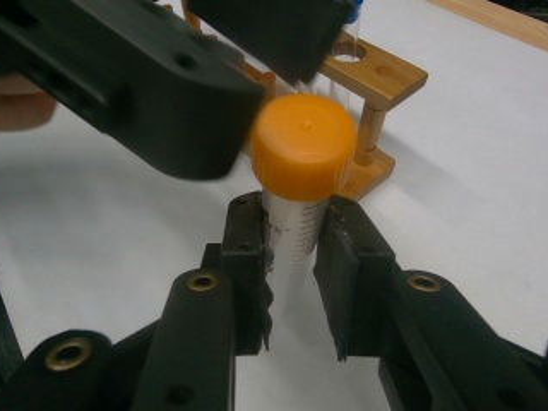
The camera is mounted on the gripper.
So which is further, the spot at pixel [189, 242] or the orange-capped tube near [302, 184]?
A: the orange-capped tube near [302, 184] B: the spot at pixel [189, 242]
B

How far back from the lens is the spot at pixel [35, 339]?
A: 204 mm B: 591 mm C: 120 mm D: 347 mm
A

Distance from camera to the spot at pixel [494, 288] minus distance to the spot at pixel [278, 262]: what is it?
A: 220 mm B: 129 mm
B

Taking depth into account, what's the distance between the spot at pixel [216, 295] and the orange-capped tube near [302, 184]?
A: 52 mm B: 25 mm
B

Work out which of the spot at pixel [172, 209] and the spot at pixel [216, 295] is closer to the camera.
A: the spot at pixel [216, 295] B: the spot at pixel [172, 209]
A

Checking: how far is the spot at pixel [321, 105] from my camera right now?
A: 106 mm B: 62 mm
B

